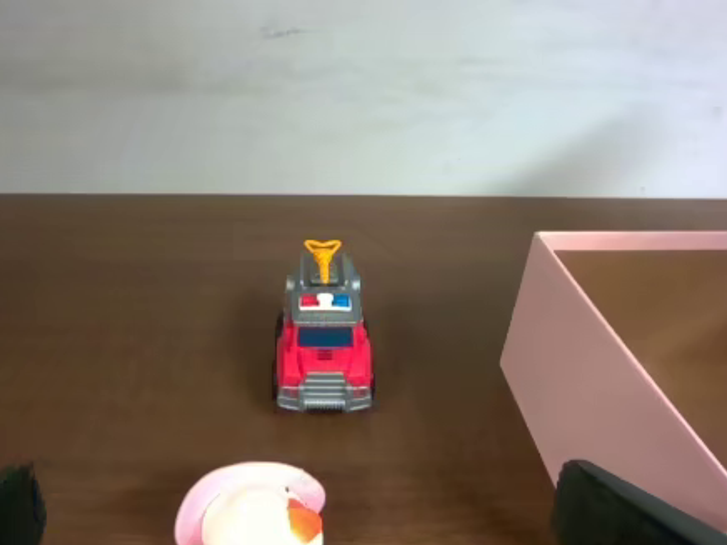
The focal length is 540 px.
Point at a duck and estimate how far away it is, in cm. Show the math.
Location: (247, 517)
Edges: (174, 530), (322, 530)
Span in pixels = 322 − 174 = 148 px
Physical span ≈ 6.9 cm
Distance = focal length × physical span ÷ span in pixels = 540 × 6.9 ÷ 148 = 25.2 cm
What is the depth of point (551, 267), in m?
0.302
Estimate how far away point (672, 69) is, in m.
0.542
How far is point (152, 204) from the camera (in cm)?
61.1
